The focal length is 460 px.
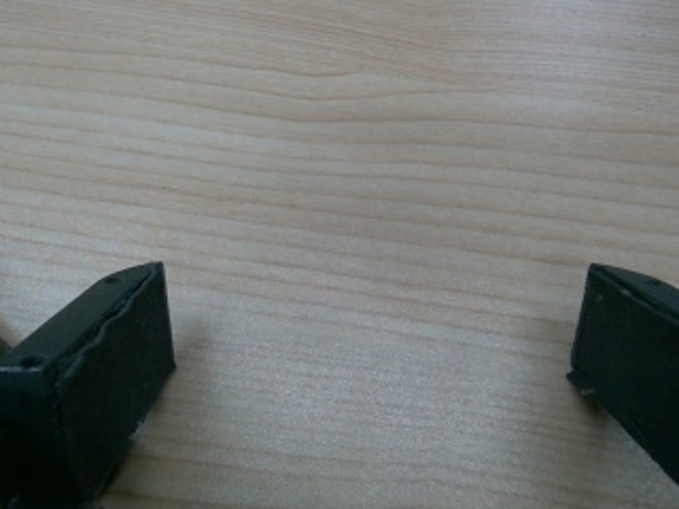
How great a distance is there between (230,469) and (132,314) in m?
0.038

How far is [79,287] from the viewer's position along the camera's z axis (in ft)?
0.346

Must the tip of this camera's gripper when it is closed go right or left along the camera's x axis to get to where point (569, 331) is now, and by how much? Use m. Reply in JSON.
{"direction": "right", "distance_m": 0.044}

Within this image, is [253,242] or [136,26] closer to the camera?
[253,242]

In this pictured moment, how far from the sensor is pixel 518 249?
0.111m

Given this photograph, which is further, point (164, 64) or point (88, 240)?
point (164, 64)

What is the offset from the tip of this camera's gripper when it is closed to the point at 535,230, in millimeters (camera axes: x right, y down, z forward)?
(41, -12, 1)

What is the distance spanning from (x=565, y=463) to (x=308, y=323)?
5.8 cm

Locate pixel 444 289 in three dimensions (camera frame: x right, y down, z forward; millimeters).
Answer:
(24, 8, 106)

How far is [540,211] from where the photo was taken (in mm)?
116

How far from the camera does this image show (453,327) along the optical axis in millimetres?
102

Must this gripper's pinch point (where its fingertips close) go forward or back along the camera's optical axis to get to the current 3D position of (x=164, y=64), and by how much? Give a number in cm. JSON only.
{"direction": "forward", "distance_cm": 2.8}

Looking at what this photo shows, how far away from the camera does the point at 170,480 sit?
0.087 meters

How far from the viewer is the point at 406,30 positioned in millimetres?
148

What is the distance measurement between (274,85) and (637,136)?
0.338 ft

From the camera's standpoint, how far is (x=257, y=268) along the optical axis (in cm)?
10.8

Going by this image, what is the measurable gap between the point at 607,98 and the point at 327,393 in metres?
0.116

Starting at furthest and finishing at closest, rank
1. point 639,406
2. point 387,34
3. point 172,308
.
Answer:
point 387,34, point 172,308, point 639,406

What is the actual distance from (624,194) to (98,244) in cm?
13.2

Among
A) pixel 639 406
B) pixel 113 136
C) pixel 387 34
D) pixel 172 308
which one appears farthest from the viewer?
pixel 387 34

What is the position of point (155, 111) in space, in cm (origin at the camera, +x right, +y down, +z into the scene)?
(-5.3, -4.1, 13.1)

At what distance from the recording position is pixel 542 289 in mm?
106

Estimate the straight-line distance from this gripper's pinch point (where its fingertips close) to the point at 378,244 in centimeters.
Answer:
0.9

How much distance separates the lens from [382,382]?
0.096m

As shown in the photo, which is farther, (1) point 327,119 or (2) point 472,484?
(1) point 327,119

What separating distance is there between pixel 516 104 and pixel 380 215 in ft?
0.182

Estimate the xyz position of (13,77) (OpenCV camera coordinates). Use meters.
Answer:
(-0.100, -0.054, 0.138)
